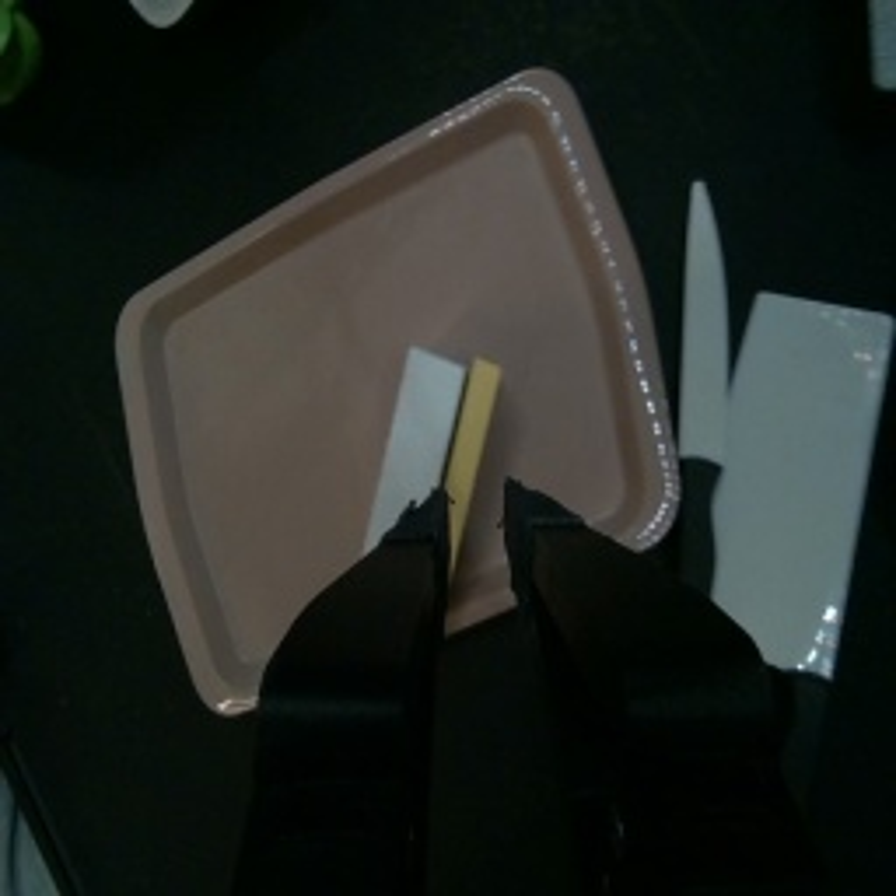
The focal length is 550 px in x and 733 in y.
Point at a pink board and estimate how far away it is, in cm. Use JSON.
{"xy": [281, 334], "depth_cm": 23.9}
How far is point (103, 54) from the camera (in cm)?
26.1
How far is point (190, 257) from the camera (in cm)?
24.9
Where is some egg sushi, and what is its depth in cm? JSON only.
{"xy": [446, 428], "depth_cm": 19.0}
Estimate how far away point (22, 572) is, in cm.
26.2
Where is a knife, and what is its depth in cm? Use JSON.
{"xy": [694, 351], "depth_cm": 20.7}
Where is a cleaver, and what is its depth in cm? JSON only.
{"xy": [789, 456], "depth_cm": 20.1}
